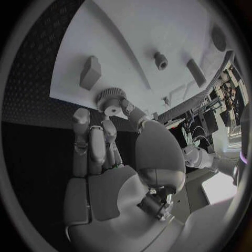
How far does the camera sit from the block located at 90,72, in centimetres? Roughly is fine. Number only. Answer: 5
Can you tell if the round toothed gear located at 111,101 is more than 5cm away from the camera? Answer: yes
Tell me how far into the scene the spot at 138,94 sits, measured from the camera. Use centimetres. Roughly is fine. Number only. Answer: 15
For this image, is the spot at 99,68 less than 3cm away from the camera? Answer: no
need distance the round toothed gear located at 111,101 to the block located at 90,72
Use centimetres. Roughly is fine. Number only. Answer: 7
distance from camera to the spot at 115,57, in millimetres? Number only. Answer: 68
